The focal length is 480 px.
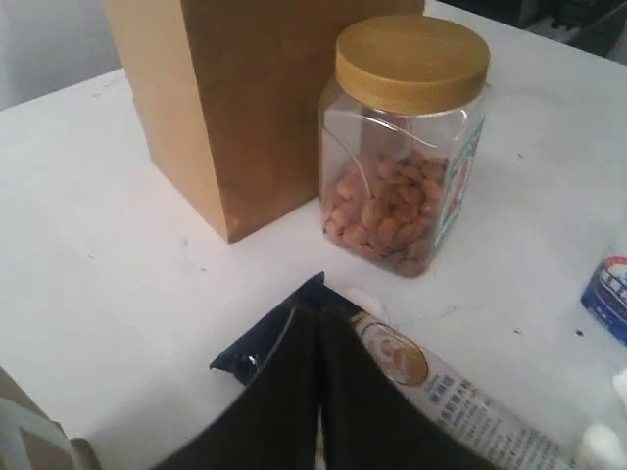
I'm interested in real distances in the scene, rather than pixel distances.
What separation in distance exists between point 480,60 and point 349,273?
0.169m

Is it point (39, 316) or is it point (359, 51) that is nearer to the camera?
point (359, 51)

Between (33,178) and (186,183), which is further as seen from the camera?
(33,178)

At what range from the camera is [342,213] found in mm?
352

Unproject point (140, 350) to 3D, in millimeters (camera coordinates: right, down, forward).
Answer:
(-110, 88, 311)

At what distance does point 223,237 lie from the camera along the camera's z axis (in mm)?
382

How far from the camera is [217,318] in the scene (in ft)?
1.078

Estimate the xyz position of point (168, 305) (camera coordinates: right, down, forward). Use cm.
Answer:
(-10.0, 6.5, 33.7)

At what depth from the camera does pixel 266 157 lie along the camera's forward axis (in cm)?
35.6

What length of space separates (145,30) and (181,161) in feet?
0.341

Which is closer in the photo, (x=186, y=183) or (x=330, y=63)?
(x=330, y=63)

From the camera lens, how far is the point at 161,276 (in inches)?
14.08

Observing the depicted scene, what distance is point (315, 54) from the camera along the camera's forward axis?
33.2 cm

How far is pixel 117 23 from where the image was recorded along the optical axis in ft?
1.122

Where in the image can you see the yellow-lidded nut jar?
[407,147]

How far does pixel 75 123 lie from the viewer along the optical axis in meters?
0.518

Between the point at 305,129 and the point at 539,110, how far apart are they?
0.304 m
